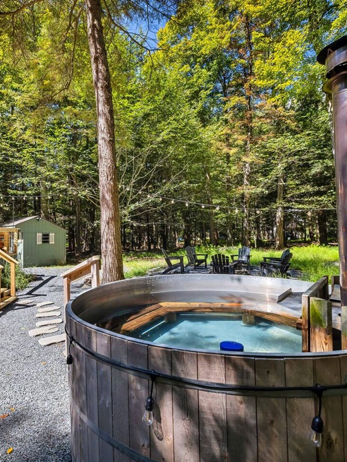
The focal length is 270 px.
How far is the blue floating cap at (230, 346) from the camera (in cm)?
165.7
